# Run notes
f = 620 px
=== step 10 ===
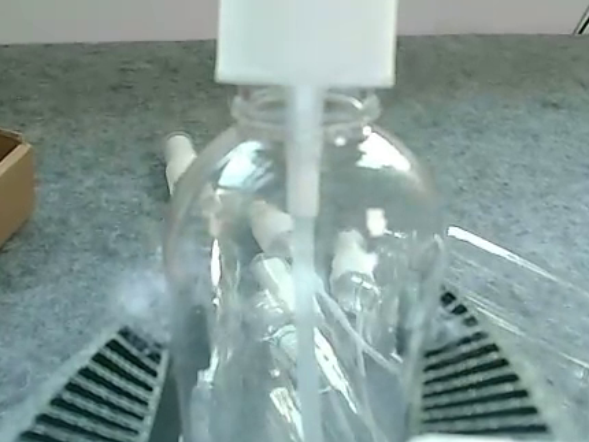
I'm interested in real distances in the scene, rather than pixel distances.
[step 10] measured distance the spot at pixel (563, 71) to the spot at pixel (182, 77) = 0.340 m.
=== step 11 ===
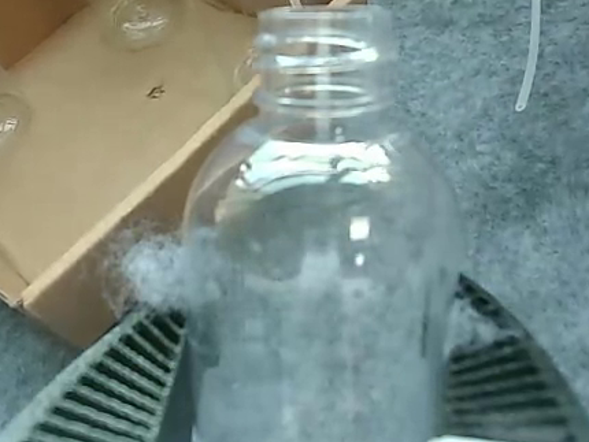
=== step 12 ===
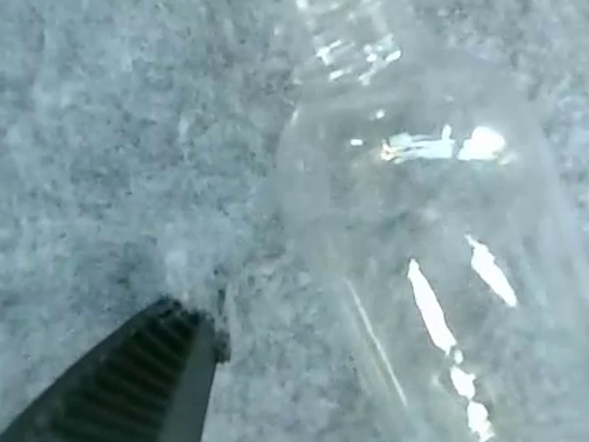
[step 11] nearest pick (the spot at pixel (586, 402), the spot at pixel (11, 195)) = The spot at pixel (586, 402).
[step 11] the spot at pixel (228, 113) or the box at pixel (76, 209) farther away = The box at pixel (76, 209).
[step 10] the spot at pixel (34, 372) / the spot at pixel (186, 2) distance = 0.317 m.
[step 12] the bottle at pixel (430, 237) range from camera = 0.122 m.
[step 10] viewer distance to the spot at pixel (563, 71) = 0.555 m.
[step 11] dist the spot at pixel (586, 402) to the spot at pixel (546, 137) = 0.088 m.
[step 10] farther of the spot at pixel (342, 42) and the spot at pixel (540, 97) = The spot at pixel (540, 97).
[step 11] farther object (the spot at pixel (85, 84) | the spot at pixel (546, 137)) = The spot at pixel (85, 84).
